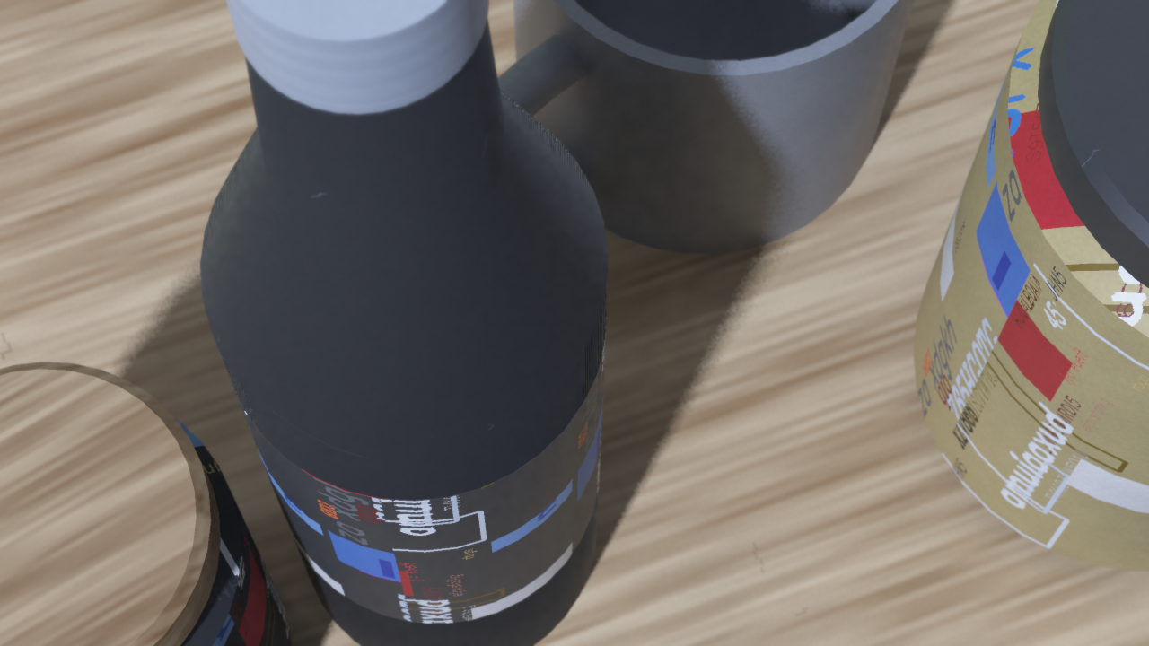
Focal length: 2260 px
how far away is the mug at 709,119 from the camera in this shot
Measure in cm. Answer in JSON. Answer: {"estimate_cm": 42.5}
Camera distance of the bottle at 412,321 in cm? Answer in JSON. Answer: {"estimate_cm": 30.1}
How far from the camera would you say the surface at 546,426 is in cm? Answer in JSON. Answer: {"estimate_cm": 33.7}
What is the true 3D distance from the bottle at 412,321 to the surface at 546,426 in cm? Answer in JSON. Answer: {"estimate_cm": 4.3}
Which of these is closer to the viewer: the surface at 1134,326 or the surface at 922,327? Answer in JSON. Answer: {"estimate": "surface at 1134,326"}
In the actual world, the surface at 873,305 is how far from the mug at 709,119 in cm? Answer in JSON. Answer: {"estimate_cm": 7.5}
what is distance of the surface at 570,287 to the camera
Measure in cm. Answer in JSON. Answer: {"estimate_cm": 31.9}
